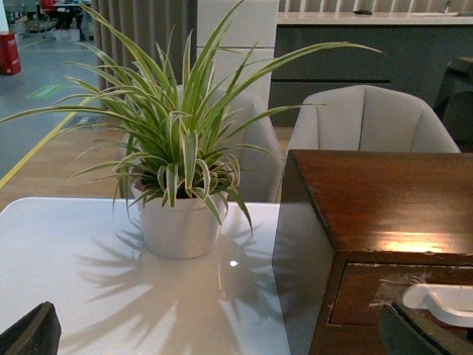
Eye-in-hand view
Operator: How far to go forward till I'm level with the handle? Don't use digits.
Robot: Twenty-one centimetres
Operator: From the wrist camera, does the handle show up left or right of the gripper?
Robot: Right
